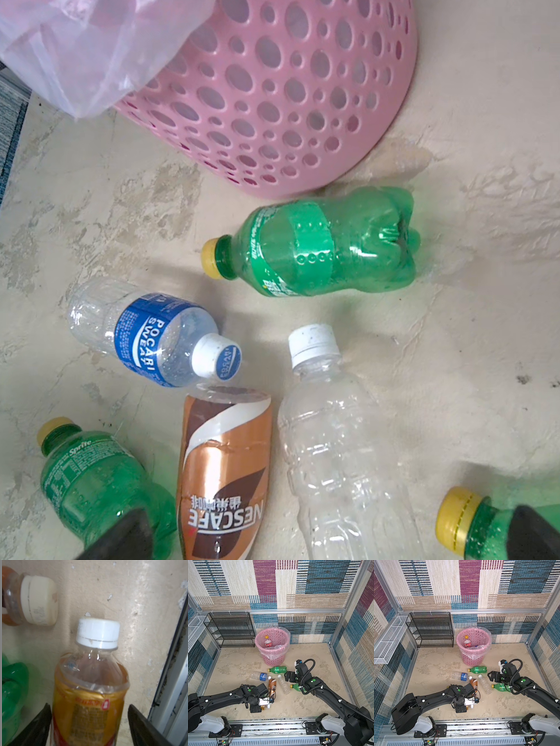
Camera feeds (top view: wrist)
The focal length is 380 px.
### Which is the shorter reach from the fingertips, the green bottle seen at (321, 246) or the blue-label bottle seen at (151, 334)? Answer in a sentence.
Of the green bottle seen at (321, 246) and the blue-label bottle seen at (151, 334), the one closer to the gripper's fingertips is the green bottle.

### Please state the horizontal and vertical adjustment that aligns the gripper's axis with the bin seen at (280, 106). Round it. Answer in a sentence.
For a straight-on approach to the bin seen at (280, 106), shift the end effector 2 cm to the left and 9 cm up.

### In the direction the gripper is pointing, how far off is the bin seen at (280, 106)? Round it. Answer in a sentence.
The remaining forward travel before the fingers are even with the bin seen at (280, 106) is 18 cm.

